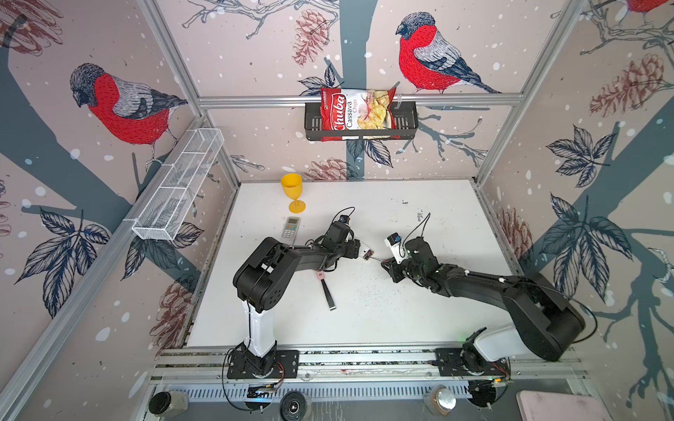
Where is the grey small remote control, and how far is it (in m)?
(291, 227), 1.059 m
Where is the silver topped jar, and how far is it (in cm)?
(439, 400), 60.1 cm
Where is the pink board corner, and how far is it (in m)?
(535, 405), 0.664 m
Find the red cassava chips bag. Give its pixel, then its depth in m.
(345, 114), 0.885 m
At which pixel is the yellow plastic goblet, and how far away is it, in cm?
(292, 183), 104.8 cm
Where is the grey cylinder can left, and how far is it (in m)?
(168, 402), 0.615 m
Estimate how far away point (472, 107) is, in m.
1.006
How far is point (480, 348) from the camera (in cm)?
63.0
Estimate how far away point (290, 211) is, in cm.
112.7
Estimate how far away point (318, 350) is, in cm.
78.2
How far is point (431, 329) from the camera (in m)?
0.813
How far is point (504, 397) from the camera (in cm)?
69.5
